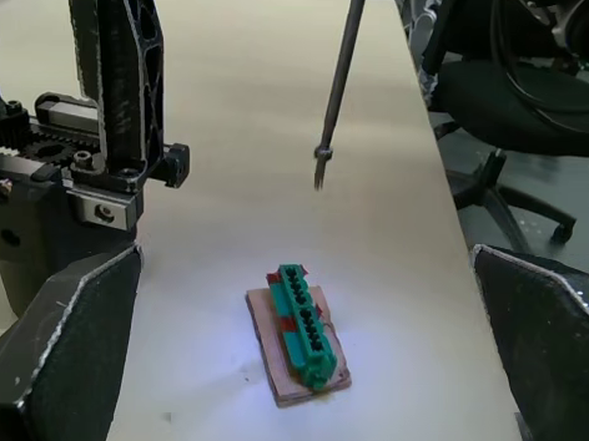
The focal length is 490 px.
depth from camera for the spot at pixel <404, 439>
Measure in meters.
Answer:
0.157 m.
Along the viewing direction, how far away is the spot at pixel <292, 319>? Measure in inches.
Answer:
6.8 in.
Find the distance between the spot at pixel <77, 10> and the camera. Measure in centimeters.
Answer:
11.3 cm.
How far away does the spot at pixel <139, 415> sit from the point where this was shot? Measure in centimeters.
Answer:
15.1 cm.
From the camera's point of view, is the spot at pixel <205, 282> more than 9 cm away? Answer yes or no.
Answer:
Yes.
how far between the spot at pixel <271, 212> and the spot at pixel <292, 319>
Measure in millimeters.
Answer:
81 mm.
